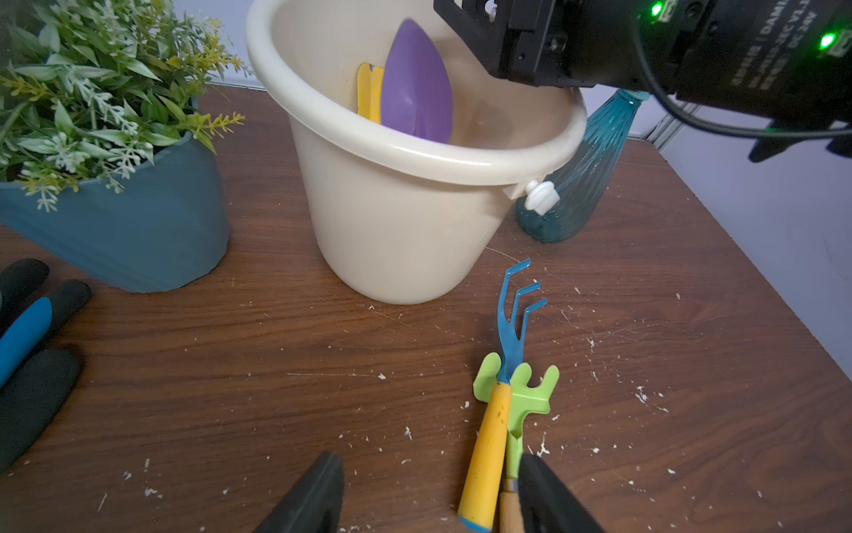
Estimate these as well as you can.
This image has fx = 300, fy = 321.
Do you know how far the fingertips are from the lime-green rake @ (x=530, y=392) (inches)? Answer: Around 8.1in to the lime-green rake @ (x=530, y=392).
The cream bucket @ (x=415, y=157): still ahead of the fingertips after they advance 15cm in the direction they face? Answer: no
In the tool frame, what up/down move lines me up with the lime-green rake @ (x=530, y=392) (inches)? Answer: You'd move 4.5in down.
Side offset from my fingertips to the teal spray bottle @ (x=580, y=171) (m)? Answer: 0.176m to the right.
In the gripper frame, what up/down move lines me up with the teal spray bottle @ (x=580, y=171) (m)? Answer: Shift 0.044m up.
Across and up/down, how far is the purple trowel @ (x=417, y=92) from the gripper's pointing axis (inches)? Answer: Shift 0.3in to the left and 4.4in up.
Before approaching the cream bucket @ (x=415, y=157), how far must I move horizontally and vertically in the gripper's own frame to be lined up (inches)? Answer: Move 0.2in to the left and 3.0in up.
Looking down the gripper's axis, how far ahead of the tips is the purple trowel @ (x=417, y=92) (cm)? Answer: 24.3cm more.
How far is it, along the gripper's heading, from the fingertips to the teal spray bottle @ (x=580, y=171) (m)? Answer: 0.295m forward.
